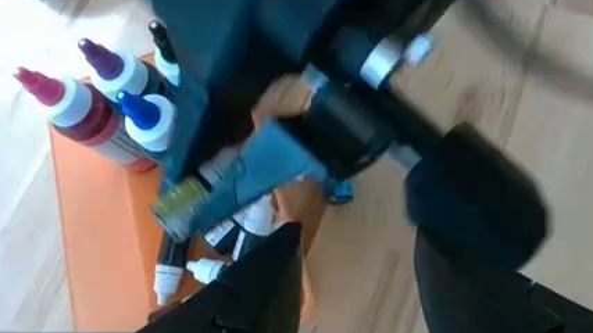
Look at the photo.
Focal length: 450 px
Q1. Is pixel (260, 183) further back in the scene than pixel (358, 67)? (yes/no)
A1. Yes

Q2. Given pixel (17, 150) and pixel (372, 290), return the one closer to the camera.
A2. The nearer one is pixel (372, 290).

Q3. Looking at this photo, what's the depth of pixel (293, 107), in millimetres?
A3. Looks like 334 mm.

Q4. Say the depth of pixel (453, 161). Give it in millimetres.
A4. Depth: 125 mm.

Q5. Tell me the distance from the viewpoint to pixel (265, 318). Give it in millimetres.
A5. 63 mm.

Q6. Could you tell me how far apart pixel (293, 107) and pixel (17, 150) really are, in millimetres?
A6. Around 226 mm, point to point.

